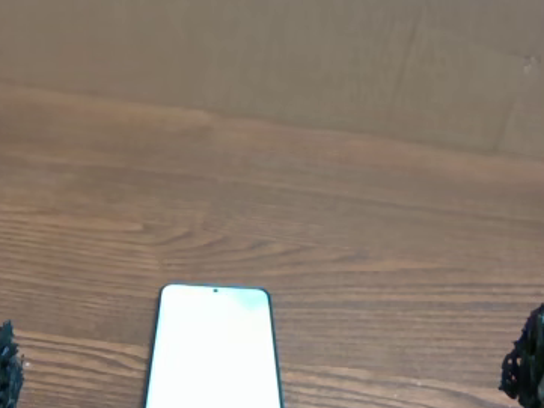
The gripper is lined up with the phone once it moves 2 cm to the left and 15 cm down.
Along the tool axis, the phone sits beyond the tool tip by 11 cm.
